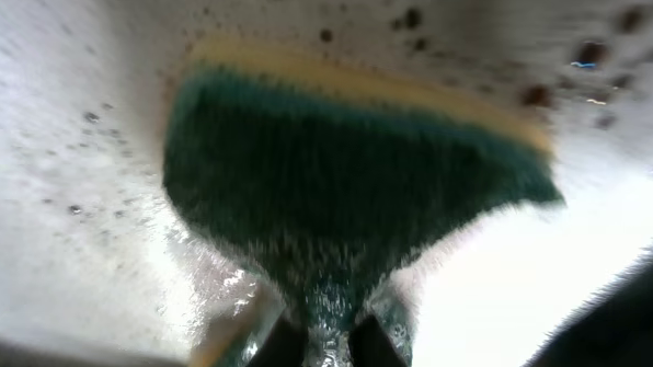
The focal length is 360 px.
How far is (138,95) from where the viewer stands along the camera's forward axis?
2.56 inches

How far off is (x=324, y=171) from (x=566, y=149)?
0.054m

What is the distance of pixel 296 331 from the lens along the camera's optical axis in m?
0.071

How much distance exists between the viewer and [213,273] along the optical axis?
0.095 m

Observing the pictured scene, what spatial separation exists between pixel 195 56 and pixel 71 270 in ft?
0.230

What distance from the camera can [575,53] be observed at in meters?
0.066

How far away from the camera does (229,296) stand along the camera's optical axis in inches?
3.97

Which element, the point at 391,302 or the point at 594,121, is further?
the point at 391,302

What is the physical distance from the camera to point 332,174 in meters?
0.068

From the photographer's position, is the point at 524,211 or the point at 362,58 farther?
the point at 524,211

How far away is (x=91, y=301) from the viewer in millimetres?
101

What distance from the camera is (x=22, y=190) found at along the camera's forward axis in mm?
76

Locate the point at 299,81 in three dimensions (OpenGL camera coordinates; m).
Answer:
(-0.005, 0.018, -0.063)

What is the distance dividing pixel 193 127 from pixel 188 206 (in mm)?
18

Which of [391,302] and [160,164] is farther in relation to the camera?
[391,302]

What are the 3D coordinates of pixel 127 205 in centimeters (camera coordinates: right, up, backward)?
(-4.5, -0.5, -8.1)

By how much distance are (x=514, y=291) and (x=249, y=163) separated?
8.6 centimetres
